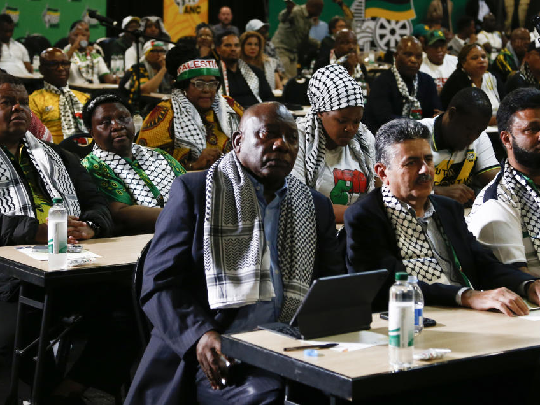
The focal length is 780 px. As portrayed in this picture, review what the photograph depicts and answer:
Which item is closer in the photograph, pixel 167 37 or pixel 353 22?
pixel 167 37

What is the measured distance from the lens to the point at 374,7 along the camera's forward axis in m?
14.2

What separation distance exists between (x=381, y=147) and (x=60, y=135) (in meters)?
4.41

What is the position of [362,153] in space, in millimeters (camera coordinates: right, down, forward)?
(500, -263, 4211)

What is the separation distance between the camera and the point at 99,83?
983cm

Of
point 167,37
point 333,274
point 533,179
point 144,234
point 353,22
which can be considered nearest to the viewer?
point 333,274

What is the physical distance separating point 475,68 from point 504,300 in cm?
587

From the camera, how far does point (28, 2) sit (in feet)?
37.1

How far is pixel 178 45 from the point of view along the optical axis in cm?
600

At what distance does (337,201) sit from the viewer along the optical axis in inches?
160

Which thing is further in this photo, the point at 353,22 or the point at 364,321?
the point at 353,22

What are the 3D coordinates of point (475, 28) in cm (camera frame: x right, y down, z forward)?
(368, -312, 1400)

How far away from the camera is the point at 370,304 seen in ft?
6.97

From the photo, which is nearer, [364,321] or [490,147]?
[364,321]

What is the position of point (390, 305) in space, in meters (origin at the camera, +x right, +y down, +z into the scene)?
(0.29, 0.25, 1.90)

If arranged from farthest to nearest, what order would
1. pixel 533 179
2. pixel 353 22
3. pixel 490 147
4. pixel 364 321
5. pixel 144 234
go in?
pixel 353 22, pixel 490 147, pixel 144 234, pixel 533 179, pixel 364 321

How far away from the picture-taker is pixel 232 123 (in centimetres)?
575

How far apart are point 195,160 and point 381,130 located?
107 inches

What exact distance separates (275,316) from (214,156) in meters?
2.98

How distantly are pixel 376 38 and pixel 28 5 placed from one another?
602cm

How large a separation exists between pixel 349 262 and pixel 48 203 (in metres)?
1.75

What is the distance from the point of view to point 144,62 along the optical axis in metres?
8.84

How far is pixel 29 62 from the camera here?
10.3 metres
